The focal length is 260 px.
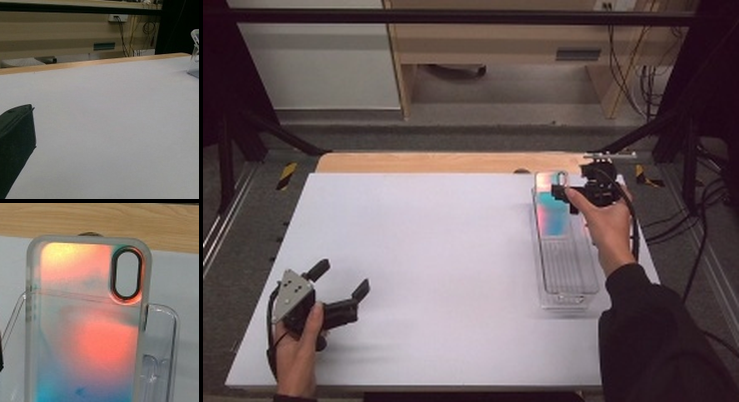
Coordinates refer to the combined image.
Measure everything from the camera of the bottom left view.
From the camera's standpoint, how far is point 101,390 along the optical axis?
16.3cm

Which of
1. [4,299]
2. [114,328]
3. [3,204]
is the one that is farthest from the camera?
[3,204]

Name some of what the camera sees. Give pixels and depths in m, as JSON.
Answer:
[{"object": "case", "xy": [89, 342], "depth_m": 0.160}]

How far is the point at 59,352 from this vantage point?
6.49 inches

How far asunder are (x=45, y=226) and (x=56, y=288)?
0.672 feet

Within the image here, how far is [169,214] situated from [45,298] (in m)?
0.23

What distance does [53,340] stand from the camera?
0.17 metres

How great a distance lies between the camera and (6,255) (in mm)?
288

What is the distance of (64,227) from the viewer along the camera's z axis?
1.097 feet

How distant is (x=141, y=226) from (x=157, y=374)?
7.37 inches

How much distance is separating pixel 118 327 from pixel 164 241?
0.18 meters

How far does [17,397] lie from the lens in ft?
0.68

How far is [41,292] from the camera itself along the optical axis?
0.532 feet

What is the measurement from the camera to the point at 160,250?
273 millimetres

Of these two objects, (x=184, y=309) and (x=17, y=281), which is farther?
(x=17, y=281)

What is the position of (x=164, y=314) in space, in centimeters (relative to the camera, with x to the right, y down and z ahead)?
(5.7, 1.0, 23.5)

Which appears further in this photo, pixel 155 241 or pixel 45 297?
pixel 155 241

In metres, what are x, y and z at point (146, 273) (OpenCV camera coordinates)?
(0.026, -0.016, 0.149)
